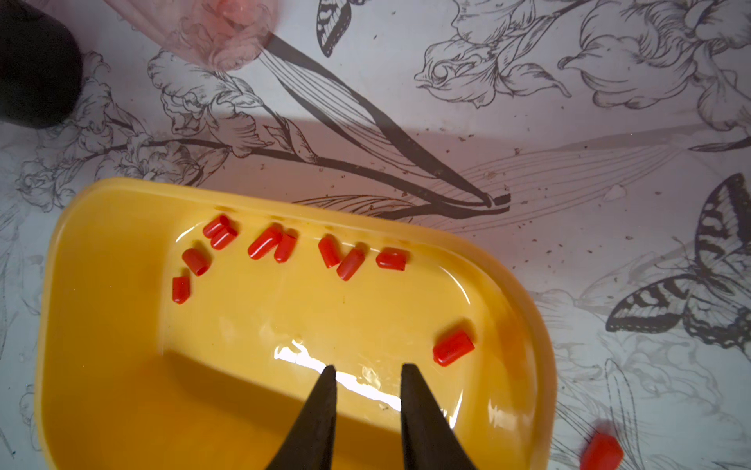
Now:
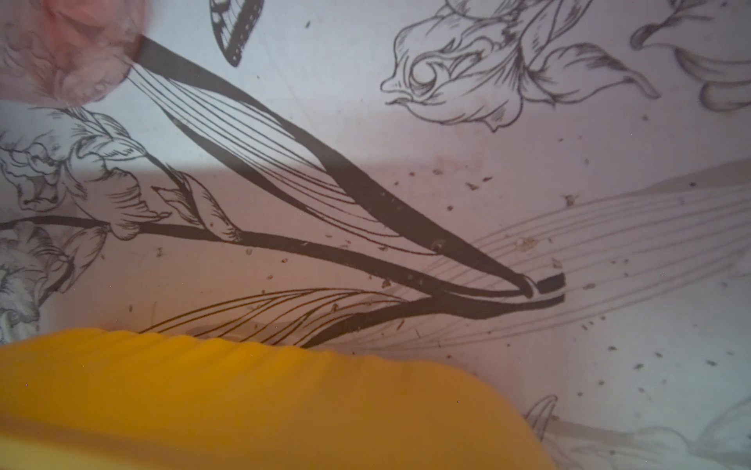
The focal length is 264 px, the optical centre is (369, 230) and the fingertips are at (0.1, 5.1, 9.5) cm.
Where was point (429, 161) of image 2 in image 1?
[438, 123]
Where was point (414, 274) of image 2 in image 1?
[422, 189]
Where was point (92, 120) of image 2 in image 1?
[230, 81]
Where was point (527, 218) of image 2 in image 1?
[492, 160]
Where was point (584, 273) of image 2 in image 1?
[522, 194]
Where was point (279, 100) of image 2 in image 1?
[352, 79]
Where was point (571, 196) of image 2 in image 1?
[518, 148]
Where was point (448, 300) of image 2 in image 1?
[441, 206]
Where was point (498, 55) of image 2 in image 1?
[484, 65]
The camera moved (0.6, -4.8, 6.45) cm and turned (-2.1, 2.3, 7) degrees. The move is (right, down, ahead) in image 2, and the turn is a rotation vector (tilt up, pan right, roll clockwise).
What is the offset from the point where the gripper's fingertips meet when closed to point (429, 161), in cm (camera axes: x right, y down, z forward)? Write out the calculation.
Match in image 1: (438, 123)
Lens distortion: small, but non-square pixels can throw off triangulation
Depth by eye ≈ 9.5 cm
Right of the camera ≈ 2.2 cm
Down from the camera ≈ -2.3 cm
From the fingertips = (right, down, depth) − fingertips = (2.2, -2.3, 9.5) − (0.1, 5.1, 9.5) = (2.1, -7.4, 0.0) cm
Between the fingers? no
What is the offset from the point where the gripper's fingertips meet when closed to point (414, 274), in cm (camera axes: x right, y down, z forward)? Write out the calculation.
Match in image 1: (422, 189)
Lens distortion: small
Without the rotation = (422, 189) rotated by (2.1, -2.3, -7) degrees = (405, 174)
Shift in y = 174 − 274 = -100 px
Pixels from centre = 174 − 230 = -56 px
Depth = (focal length × move down − pixels from centre × move ahead) ÷ shift = (264 × (-4.8) − (-56) × 6.45) ÷ (-100) = (-1267.2 − (-361.2)) ÷ (-100) = -906 ÷ (-100) = 9.1 cm
Right of the camera = (x − centre x) × depth ÷ focal length = (414 − 369) × 9.1 ÷ 264 = 1.6 cm
Down from the camera = (y − centre y) × depth ÷ focal length = (274 − 230) × 9.1 ÷ 264 = 1.5 cm
From the fingertips = (right, down, depth) − fingertips = (1.6, 1.5, 9.1) − (0.1, 5.1, 9.5) = (1.5, -3.6, -0.4) cm
Between the fingers? no
